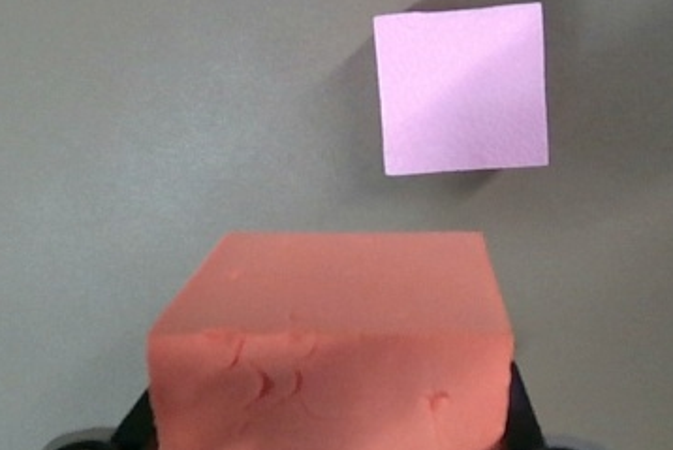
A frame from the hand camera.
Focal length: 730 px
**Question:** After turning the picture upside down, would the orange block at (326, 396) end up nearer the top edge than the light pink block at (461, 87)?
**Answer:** yes

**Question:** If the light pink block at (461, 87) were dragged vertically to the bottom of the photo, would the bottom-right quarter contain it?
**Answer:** yes

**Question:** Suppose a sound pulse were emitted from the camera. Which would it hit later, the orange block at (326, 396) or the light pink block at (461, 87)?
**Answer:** the light pink block

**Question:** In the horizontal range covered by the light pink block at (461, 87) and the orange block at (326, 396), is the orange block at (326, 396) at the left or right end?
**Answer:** left

